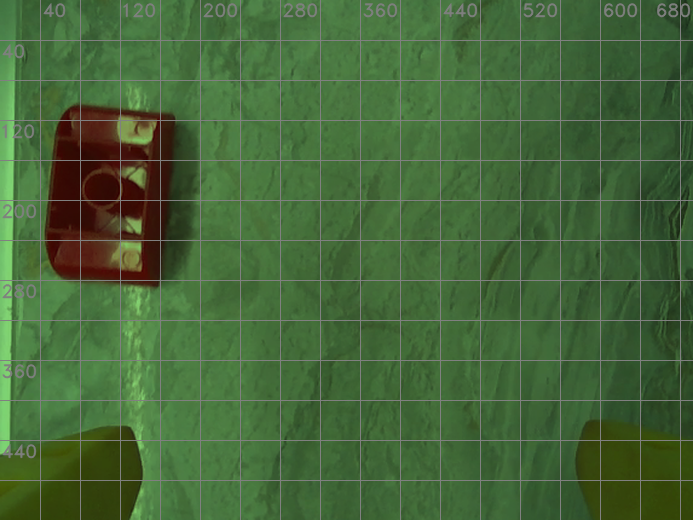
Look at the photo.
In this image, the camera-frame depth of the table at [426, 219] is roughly 18.5cm.
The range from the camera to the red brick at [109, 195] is 16.1cm.
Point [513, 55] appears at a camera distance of 19.0cm.
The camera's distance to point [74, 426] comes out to 17.2cm.
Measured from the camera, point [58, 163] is 15.3cm away.
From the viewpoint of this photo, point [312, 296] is 18.0cm away.
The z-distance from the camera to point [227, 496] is 17.5cm.
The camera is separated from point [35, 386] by 17.2cm.
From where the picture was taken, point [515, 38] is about 19.1cm away.
